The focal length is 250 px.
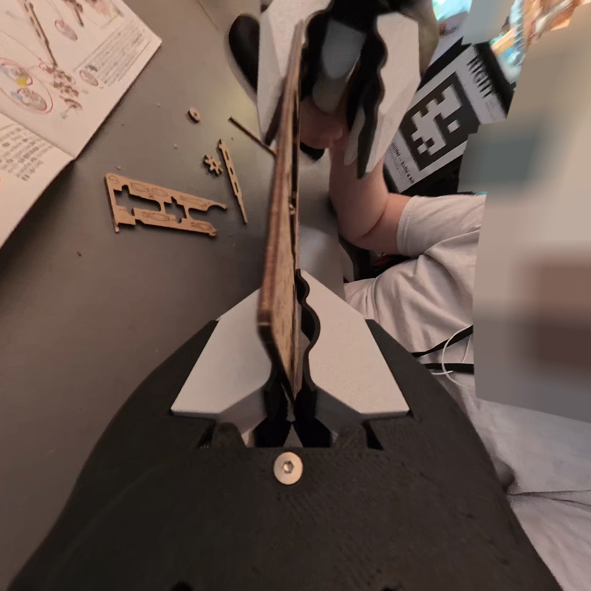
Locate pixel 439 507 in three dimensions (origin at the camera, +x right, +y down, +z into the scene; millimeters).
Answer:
(26, 38, 45)

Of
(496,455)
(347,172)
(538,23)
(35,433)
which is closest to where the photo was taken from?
(35,433)

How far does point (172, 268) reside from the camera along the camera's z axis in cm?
15.4

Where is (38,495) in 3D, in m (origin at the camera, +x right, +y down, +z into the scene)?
(-0.091, 0.071, 0.088)

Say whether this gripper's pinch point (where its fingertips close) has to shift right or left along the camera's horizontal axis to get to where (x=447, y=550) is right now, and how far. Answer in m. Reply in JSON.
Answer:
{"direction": "right", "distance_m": 0.025}

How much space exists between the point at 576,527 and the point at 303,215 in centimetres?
38.1

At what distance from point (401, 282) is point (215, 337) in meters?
0.342

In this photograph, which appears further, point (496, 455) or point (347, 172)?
point (347, 172)

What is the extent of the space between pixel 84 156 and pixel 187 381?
14.3cm

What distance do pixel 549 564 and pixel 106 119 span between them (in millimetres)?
460

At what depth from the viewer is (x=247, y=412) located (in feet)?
0.225

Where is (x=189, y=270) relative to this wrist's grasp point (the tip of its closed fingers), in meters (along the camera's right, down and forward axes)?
(-0.069, -0.002, 0.009)

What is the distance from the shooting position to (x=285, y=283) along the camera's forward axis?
2.62 inches

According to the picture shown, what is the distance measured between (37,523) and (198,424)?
0.274 feet

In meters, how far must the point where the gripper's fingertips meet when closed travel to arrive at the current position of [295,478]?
0.114

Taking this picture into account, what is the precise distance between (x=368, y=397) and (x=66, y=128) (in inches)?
7.47

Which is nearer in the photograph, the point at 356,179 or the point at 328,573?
the point at 328,573

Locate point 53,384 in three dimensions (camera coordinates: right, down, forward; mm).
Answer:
(-97, 35, 99)

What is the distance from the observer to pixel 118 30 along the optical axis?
0.172 m

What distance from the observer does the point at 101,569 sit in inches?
1.52

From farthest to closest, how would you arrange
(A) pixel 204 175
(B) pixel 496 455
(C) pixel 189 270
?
(B) pixel 496 455 > (A) pixel 204 175 > (C) pixel 189 270

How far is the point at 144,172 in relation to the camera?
6.21 inches

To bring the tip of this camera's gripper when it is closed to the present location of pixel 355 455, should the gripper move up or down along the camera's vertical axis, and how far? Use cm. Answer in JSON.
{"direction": "down", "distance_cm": 4.8}

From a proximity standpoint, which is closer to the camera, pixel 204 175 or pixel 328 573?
pixel 328 573

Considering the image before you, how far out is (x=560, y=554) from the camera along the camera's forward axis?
202 mm

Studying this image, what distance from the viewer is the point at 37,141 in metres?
0.111

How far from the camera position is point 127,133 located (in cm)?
15.7
